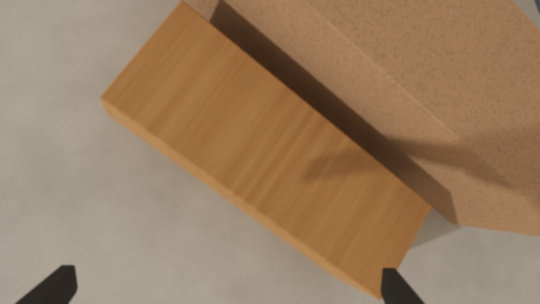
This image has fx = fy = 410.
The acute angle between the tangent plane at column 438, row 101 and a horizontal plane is 0°.
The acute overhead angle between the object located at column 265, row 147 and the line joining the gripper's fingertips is 35°.
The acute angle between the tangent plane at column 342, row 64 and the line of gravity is 0°.
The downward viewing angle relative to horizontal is 72°.
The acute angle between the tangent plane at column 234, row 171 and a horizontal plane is 0°.
